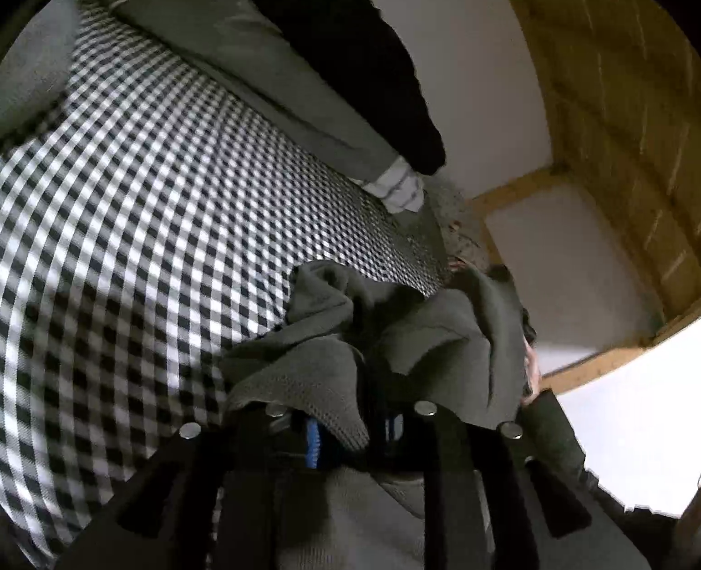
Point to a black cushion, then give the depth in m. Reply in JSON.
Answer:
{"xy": [365, 69], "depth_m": 0.314}

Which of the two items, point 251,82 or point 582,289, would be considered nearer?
point 251,82

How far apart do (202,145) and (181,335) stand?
172mm

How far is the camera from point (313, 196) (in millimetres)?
357

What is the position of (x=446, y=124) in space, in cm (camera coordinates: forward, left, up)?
(113.4, -45.9, 77.1)

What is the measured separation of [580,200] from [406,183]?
1.426 meters

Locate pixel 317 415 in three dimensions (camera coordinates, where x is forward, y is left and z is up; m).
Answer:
(0.078, 0.010, -0.039)

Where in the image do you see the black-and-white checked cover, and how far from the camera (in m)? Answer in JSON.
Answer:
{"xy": [142, 224], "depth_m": 0.139}

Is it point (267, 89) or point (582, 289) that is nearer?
point (267, 89)

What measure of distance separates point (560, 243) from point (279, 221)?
1.569m

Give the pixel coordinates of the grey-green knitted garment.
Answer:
[401,347]

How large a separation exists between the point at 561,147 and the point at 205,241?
1.922 meters

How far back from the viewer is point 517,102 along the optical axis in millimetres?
982

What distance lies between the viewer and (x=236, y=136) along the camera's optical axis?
10.12 inches

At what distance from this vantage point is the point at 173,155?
17.3cm

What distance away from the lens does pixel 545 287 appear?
3.988 feet

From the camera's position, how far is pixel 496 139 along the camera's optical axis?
1.199 meters

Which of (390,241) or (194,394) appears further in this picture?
(390,241)

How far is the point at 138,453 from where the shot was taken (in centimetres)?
8.9

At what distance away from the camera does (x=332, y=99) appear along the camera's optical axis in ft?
1.124
